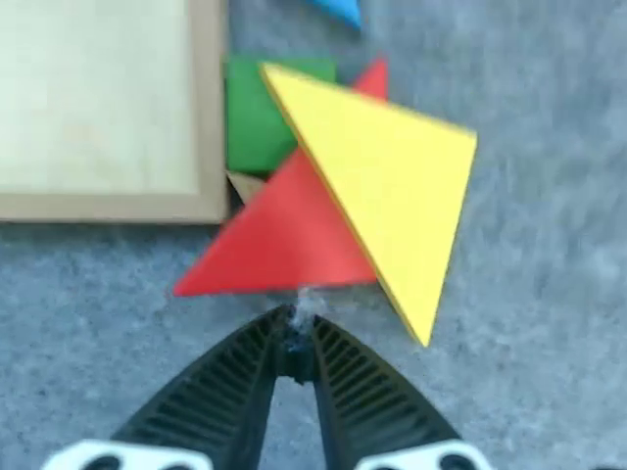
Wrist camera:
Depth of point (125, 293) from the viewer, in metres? 0.156
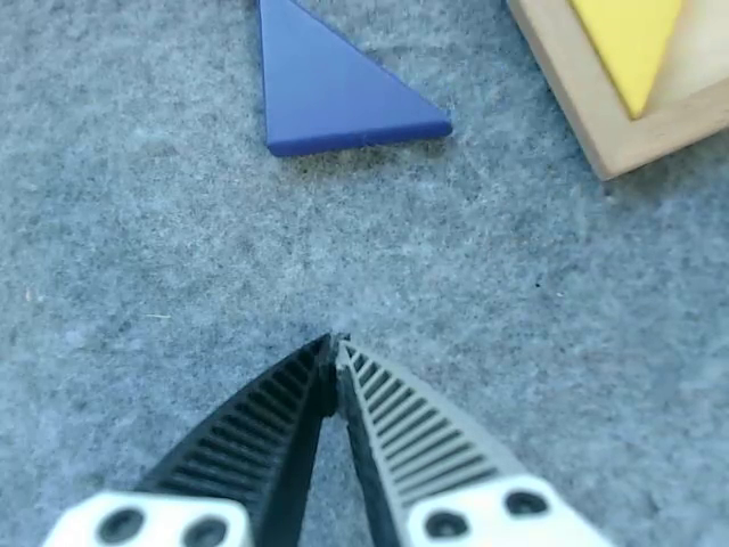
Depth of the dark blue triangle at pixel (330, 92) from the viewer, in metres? 0.129
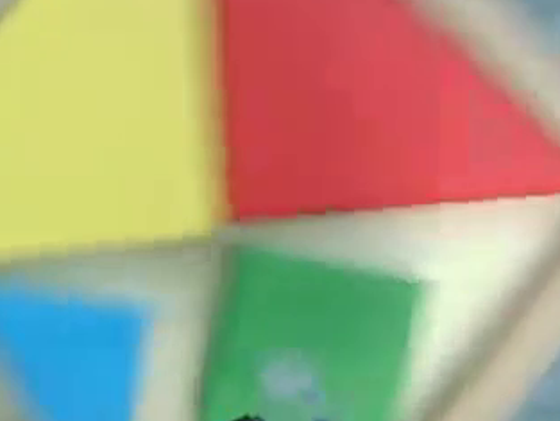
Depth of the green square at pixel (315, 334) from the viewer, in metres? 0.144
